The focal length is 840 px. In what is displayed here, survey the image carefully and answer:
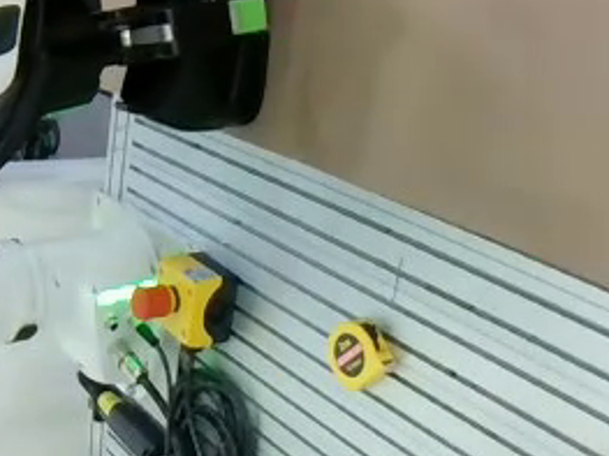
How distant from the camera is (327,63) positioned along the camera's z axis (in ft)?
1.833

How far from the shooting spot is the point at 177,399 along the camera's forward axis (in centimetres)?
95.7

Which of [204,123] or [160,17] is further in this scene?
[204,123]

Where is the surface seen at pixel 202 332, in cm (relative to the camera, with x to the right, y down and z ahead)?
(-10.8, 11.0, 88.0)

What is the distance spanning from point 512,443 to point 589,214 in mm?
279

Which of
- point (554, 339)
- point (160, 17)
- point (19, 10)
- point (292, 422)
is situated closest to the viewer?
point (19, 10)

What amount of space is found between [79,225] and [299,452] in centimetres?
147.7

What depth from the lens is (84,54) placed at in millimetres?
462

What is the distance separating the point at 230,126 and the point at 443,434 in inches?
12.27

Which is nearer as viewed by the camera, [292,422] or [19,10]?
[19,10]

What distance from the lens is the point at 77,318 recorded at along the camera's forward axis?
3.057 ft

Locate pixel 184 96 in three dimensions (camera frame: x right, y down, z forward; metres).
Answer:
(-0.083, -0.092, 0.573)

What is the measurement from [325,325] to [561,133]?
41.1cm

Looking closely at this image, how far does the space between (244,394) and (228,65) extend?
1.459 feet

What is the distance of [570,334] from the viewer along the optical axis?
0.587 metres

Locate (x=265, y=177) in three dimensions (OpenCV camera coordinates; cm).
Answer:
(-4.0, -5.2, 84.7)

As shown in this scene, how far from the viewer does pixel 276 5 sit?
0.594 m

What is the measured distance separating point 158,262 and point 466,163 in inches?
22.91

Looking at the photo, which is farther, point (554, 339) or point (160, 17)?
point (554, 339)

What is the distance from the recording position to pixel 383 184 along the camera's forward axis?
1.736ft

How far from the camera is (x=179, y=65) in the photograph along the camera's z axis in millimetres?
556

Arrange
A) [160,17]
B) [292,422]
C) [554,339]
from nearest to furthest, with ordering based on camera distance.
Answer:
[160,17] → [554,339] → [292,422]

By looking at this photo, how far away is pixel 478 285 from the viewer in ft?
2.133
